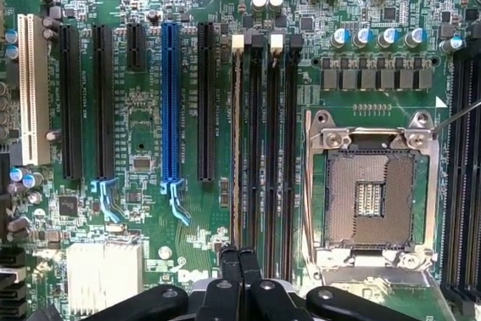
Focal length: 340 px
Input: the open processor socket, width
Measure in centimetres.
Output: approximately 7.6 centimetres
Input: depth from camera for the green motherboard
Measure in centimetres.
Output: approximately 20.1 centimetres
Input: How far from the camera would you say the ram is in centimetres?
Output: approximately 19.5 centimetres
